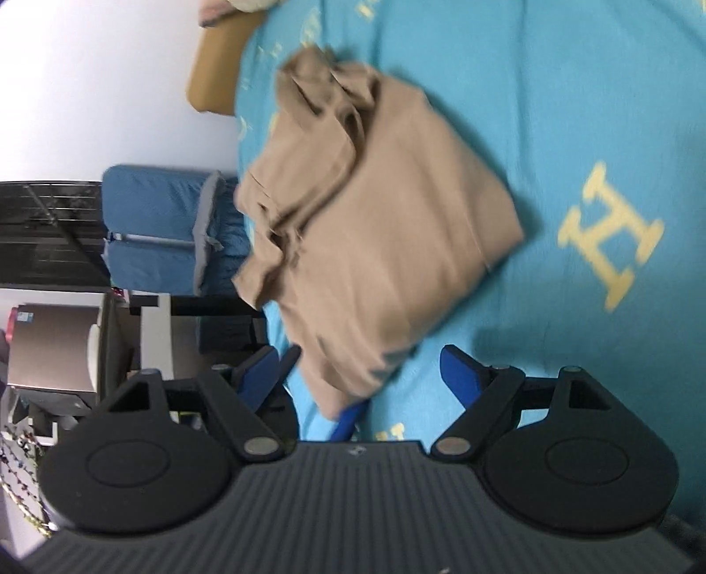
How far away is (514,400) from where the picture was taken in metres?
0.076

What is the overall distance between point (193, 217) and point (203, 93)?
61.5cm

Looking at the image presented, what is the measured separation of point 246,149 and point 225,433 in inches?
28.65

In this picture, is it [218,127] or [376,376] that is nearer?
[376,376]

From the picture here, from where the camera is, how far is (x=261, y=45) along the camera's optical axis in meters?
0.716

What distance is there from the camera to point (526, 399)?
83mm

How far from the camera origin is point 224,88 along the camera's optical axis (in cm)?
89.4

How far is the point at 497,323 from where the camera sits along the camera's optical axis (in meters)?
0.165

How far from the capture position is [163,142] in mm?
1090

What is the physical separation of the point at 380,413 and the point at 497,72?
263mm

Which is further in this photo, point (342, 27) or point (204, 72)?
point (204, 72)

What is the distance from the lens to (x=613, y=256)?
0.370ft

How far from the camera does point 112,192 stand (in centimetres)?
110.8

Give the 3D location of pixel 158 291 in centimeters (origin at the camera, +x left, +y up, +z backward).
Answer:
(111.4, -10.2, -158.2)

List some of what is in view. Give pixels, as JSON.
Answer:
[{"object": "desk", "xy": [58, 345]}]

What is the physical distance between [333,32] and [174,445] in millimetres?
475

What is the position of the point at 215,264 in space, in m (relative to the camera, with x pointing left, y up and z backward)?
(0.513, 0.032, -1.103)

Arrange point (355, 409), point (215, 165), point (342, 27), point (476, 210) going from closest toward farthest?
point (476, 210) < point (355, 409) < point (342, 27) < point (215, 165)
